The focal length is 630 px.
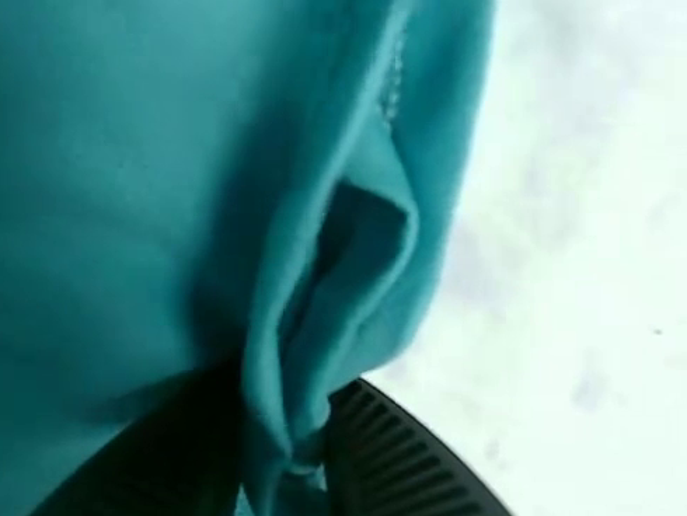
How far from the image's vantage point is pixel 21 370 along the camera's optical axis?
4.51 inches

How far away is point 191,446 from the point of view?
3.96 inches

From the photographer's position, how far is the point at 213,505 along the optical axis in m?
0.094

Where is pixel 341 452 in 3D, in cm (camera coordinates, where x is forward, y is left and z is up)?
(10.1, 0.0, -3.1)

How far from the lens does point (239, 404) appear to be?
11.3cm

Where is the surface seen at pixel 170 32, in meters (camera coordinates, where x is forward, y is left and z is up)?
(0.090, 0.025, 0.032)

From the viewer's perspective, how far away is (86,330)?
4.38 inches

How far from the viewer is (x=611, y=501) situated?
0.435 ft

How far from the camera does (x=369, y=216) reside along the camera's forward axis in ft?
0.337

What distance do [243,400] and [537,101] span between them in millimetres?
69

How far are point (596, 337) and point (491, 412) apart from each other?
0.080 ft

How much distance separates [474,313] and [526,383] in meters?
0.019

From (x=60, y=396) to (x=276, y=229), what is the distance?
0.055m

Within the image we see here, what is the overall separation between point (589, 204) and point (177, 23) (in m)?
0.068

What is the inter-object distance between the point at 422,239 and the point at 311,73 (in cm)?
3.1

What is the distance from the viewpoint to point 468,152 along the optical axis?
0.097 metres

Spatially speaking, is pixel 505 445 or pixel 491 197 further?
pixel 505 445

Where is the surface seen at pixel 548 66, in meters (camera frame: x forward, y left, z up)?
(0.092, -0.029, 0.027)

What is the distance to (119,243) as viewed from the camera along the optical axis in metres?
0.104

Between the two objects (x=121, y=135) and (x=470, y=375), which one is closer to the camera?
(x=121, y=135)
